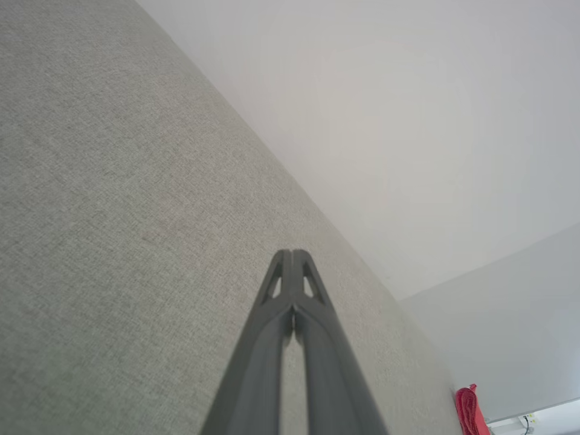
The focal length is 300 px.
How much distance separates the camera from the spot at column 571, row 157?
47.1 centimetres
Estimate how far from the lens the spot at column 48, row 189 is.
16.8 centimetres
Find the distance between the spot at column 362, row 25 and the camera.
42.2 centimetres
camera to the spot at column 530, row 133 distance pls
45.0 centimetres
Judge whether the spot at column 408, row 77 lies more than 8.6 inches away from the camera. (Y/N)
Y
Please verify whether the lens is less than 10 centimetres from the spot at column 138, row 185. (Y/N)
N
